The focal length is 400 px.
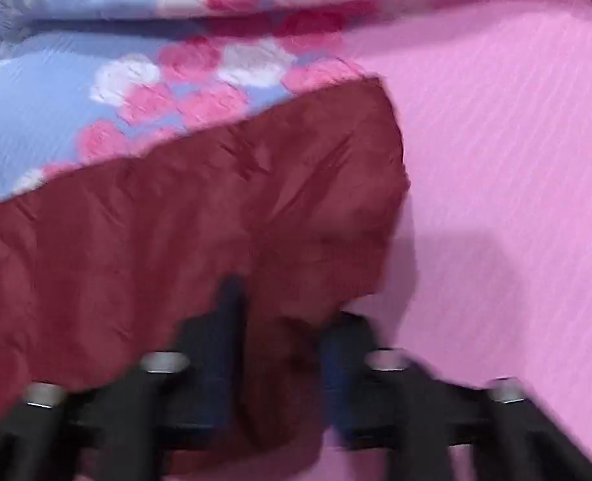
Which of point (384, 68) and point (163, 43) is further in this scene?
point (163, 43)

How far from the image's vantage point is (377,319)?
0.14 meters

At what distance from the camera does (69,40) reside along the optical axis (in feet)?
0.74

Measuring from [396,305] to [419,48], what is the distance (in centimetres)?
12.4

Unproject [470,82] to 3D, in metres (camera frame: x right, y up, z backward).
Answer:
(0.081, 0.069, -0.161)

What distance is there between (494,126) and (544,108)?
2.8 centimetres

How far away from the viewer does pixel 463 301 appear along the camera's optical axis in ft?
0.43

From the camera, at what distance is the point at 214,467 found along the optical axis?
0.13m

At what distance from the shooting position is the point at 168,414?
0.07m

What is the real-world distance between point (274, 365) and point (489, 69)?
0.520ft

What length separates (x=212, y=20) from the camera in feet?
0.71

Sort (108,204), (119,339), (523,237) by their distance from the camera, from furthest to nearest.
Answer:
1. (108,204)
2. (119,339)
3. (523,237)

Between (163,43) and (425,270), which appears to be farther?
(163,43)

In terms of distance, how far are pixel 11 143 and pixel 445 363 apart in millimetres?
279

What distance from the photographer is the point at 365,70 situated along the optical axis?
0.592 feet

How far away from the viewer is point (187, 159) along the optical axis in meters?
0.18

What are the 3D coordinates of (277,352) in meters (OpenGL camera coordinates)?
(-0.004, -0.029, -0.102)

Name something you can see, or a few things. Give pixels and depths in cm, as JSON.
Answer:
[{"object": "sleeve", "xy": [139, 243], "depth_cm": 16.9}]
